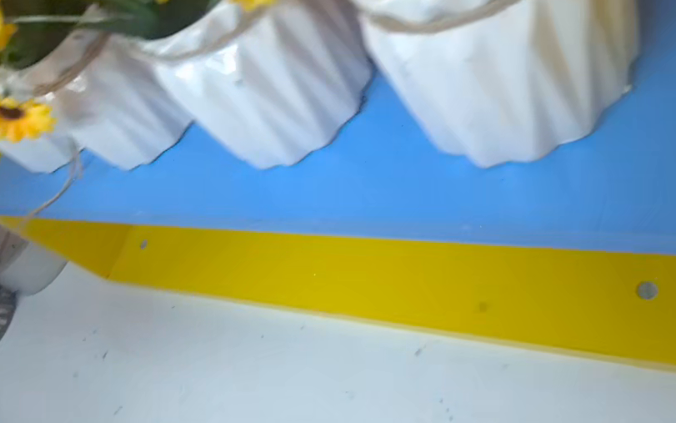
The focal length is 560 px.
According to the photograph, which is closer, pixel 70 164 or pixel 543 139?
pixel 543 139

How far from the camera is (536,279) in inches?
13.05

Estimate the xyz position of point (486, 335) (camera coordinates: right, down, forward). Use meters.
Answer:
(0.090, 0.070, 0.333)

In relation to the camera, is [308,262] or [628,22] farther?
[308,262]

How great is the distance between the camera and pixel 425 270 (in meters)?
0.376

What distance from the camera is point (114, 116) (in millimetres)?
322

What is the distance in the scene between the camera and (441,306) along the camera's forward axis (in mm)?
357

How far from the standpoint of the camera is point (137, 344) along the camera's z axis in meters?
0.501

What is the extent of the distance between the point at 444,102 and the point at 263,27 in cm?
8.1

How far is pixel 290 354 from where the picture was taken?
1.346ft

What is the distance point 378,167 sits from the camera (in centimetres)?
25.6

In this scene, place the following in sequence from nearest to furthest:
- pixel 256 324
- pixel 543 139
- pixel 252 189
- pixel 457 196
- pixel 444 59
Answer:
pixel 444 59
pixel 543 139
pixel 457 196
pixel 252 189
pixel 256 324

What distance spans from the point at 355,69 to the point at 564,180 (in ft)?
0.369

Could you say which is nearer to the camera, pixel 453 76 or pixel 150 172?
pixel 453 76

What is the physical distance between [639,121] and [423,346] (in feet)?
0.664

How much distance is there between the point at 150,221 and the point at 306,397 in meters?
0.152

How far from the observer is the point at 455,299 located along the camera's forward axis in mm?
354

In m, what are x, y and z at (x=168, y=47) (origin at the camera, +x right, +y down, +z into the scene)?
(-0.068, -0.062, 0.232)

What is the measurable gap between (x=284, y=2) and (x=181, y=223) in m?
0.143

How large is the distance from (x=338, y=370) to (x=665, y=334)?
7.96 inches

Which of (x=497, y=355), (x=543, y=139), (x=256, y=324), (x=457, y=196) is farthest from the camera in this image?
(x=256, y=324)

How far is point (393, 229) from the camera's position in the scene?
0.240m

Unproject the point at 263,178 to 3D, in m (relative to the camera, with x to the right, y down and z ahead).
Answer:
(-0.038, -0.016, 0.292)
